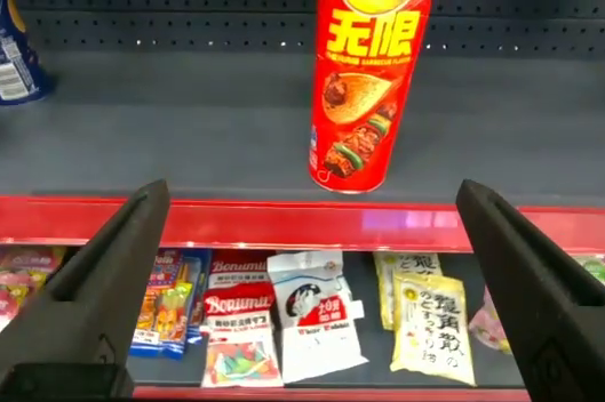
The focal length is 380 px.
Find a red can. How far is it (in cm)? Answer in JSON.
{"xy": [371, 30], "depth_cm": 21.4}
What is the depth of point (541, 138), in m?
0.364
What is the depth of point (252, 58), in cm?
49.5
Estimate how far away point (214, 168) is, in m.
0.319
